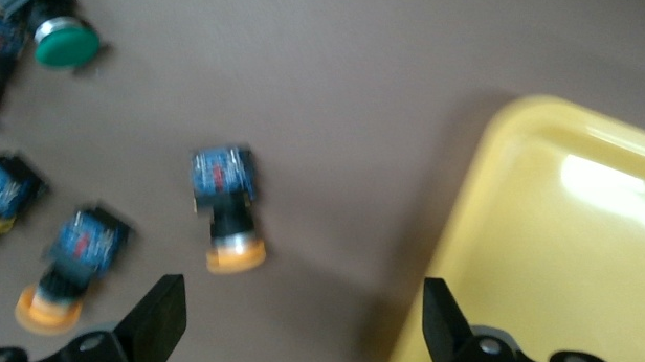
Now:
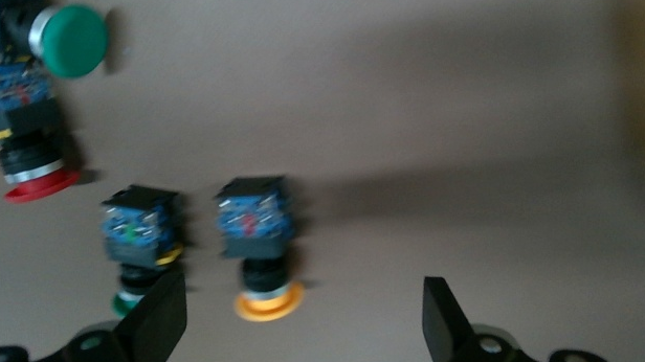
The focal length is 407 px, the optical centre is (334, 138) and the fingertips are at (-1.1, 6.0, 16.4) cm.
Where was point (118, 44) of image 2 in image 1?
[97, 63]
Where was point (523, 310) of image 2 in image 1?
out of view
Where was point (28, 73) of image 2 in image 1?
[15, 34]
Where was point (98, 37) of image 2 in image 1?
[86, 53]
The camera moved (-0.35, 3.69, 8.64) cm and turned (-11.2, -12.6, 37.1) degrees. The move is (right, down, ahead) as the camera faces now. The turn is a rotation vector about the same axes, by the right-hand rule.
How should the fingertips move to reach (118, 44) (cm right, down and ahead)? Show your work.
Match in image 1: (97, 63)
Lens distortion: small
Without the rotation = (97, 63) rotated by (11.2, 12.6, -37.1) degrees = (176, 117)
Shift in y = 117 - 44 = 73 px
Pixels from centre = 117 - 138 = -21 px
Depth = (focal length * move down - pixels from centre * move ahead) / shift = (407 * 3.69 - (-21) * 8.64) / 73 = (1501.83 - (-181.44)) / 73 = 1683.27 / 73 = 23.1 cm
Right of the camera = (x - centre x) * depth / focal length = (118 - 334) * 23.1 / 407 = -12.3 cm
Down from the camera = (y - centre y) * depth / focal length = (44 - 138) * 23.1 / 407 = -5.3 cm
Offset = (right, down, depth) - fingertips = (-12.3, -5.3, 23.1) - (-1.1, 6.0, 16.4) = (-11.2, -11.3, 6.7) cm
Between the fingers? no
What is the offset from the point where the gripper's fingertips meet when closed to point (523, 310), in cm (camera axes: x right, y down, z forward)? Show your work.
Match in image 1: out of view, so can't triangulate
Estimated depth: about 24.1 cm
Right of the camera: about 11.3 cm
Down from the camera: about 10.3 cm
Offset = (right, down, depth) - fingertips = (11.3, 10.3, 24.1) - (-1.1, 6.0, 16.4) = (12.4, 4.3, 7.7) cm
Between the fingers? no
